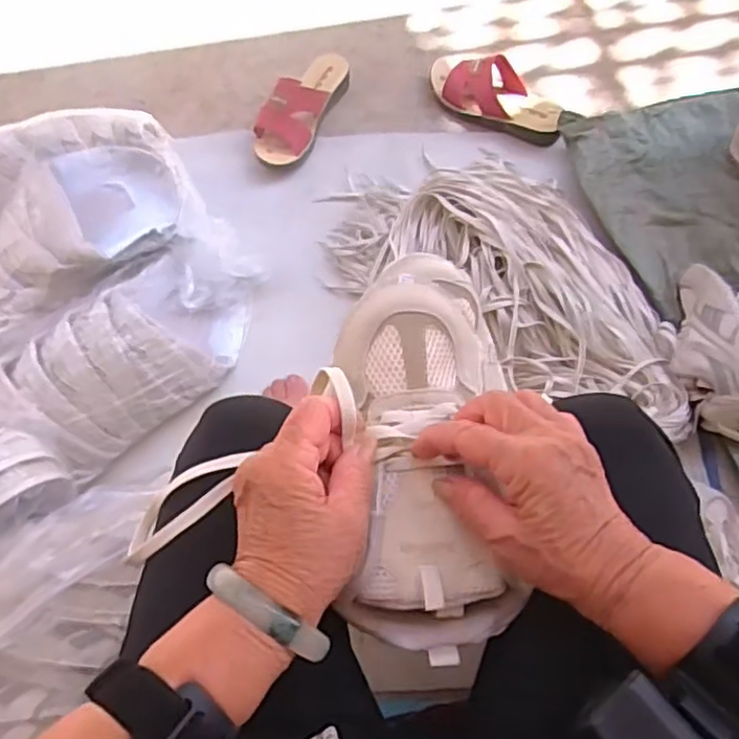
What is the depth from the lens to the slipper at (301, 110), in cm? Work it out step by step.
Edge pixels: (332, 53), (267, 165)
Actual size parallel to the image plane ≈ 20.2 cm
Apparent size = sqrt((332 - 267)^2 + (165 - 53)^2) = 129 px
Focal length ≈ 670 px
Depth = focal length * actual size / apparent size = 670 * 20.2 / 129 = 104.9 cm
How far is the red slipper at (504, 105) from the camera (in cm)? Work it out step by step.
Edge pixels: (430, 68), (562, 114)
Actual size parallel to the image plane ≈ 21.8 cm
Apparent size = sqrt((562 - 430)^2 + (114 - 68)^2) = 140 px
Depth = focal length * actual size / apparent size = 670 * 21.8 / 140 = 104.3 cm
